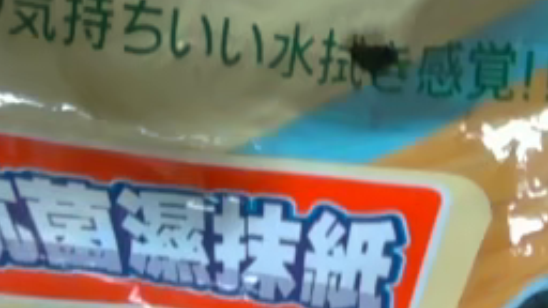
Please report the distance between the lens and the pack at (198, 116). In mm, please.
97 mm

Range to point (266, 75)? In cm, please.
9.4 cm

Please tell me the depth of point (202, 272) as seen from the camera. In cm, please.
12.1 cm

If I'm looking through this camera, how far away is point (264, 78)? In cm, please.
9.4 cm

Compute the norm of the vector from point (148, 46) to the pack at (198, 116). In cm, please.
1.1 cm

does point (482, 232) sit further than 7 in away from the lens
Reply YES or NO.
NO

